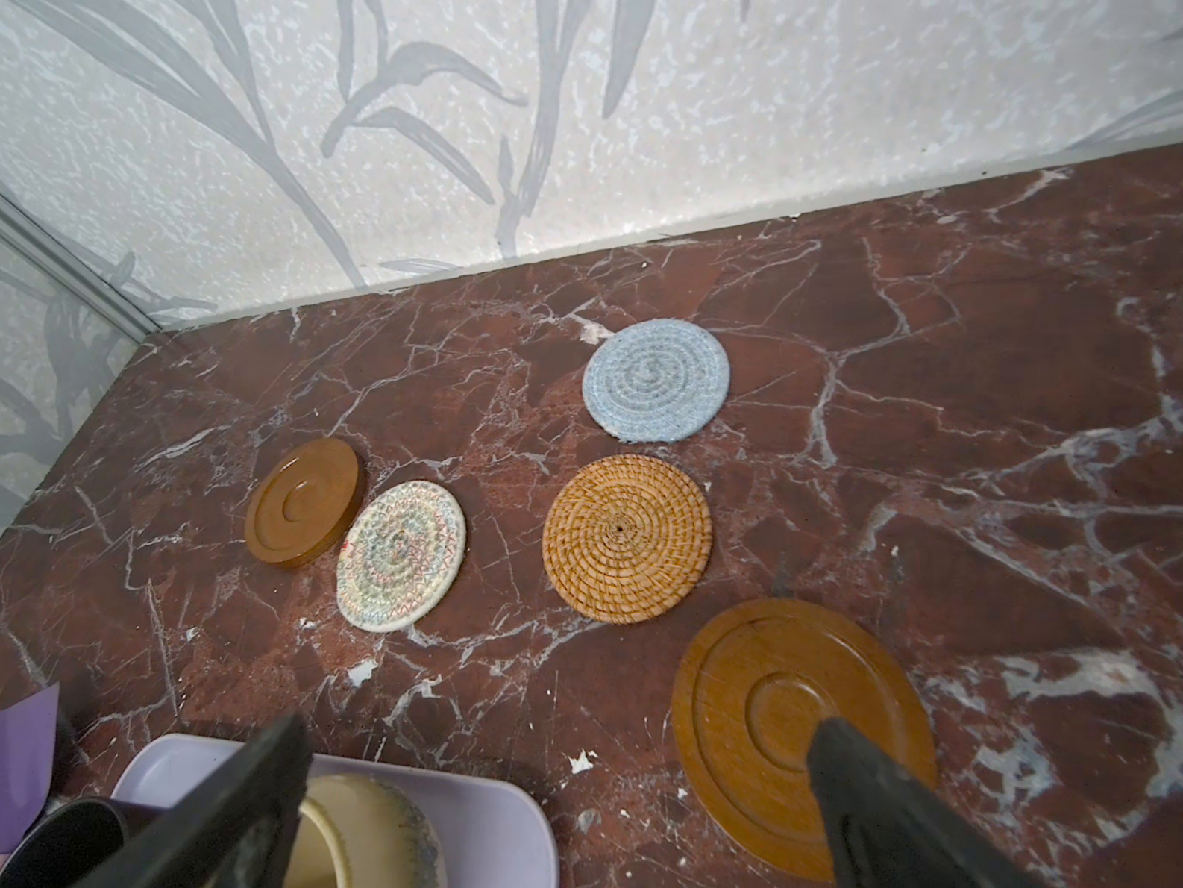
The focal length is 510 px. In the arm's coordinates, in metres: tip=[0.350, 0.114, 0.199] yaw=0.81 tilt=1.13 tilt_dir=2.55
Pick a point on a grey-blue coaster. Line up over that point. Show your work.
Grey-blue coaster: pixel (657, 374)
Where the gripper would land: (682, 803)
Offset right in the picture ≈ 0.023 m (measured in the arm's xy plane; from this camera angle, the point appears left of the landing spot)
Offset up in the picture ≈ 0.246 m
Picture right, in the arm's axes = (cos(yaw), sin(yaw)) = (cos(0.81), sin(0.81)) = (0.689, 0.724)
Picture up, in the arm's axes = (-sin(yaw), cos(yaw)) = (-0.724, 0.689)
Move = offset right · picture right + offset up · picture up = 0.023 · (0.689, 0.724) + 0.246 · (-0.724, 0.689) = (-0.162, 0.186) m
Target = tip + move = (0.350, 0.114) + (-0.162, 0.186) = (0.188, 0.300) m
Distance to move = √((-0.162)² + 0.186²) = 0.247 m
Lined up before the move (within 0.02 m)? 0.247 ≥ 0.02, so no
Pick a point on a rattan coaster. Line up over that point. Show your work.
Rattan coaster: pixel (627, 524)
Where the gripper would land: (682, 803)
Offset right in the picture ≈ -0.011 m
Offset up in the picture ≈ 0.139 m
Picture right, in the arm's axes = (cos(yaw), sin(yaw)) = (cos(0.81), sin(0.81)) = (0.689, 0.724)
Picture up, in the arm's axes = (-sin(yaw), cos(yaw)) = (-0.724, 0.689)
Move = offset right · picture right + offset up · picture up = -0.011 · (0.689, 0.724) + 0.139 · (-0.724, 0.689) = (-0.108, 0.088) m
Target = tip + move = (0.350, 0.114) + (-0.108, 0.088) = (0.242, 0.202) m
Distance to move = √((-0.108)² + 0.088²) = 0.139 m
Lined up before the move (within 0.02 m)? 0.139 ≥ 0.02, so no
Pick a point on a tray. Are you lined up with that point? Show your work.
Tray: pixel (493, 828)
Where the gripper would land: (682, 803)
Offset right in the picture ≈ -0.096 m
Offset up in the picture ≈ -0.008 m
Picture right, in the arm's axes = (cos(yaw), sin(yaw)) = (cos(0.81), sin(0.81)) = (0.689, 0.724)
Picture up, in the arm's axes = (-sin(yaw), cos(yaw)) = (-0.724, 0.689)
Move = offset right · picture right + offset up · picture up = -0.096 · (0.689, 0.724) + (-0.008) · (-0.724, 0.689) = (-0.060, -0.075) m
Target = tip + move = (0.350, 0.114) + (-0.060, -0.075) = (0.290, 0.039) m
Distance to move = √((-0.060)² + (-0.075)²) = 0.096 m
Lined up (within 0.02 m)? 0.096 ≥ 0.02, so no
